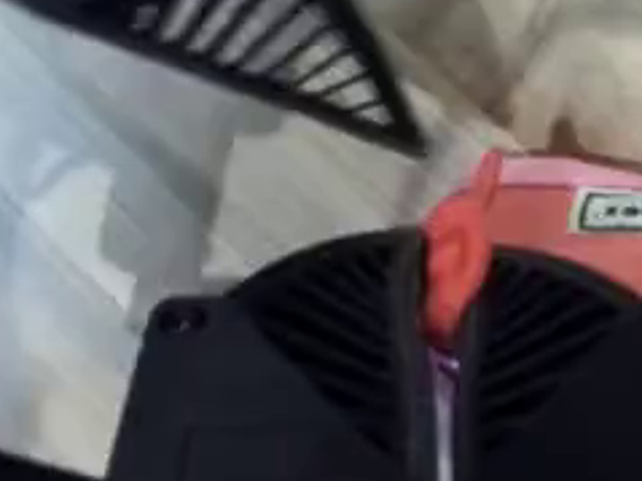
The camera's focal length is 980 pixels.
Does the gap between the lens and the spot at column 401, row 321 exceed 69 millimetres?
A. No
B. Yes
B.
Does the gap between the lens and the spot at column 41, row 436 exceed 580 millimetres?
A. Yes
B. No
B.
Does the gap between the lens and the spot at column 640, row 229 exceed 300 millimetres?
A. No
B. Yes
A.
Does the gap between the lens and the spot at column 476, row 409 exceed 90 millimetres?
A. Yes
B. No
A.
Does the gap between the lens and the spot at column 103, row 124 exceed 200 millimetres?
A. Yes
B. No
A.
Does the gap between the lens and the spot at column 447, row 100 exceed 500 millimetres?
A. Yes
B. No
B.
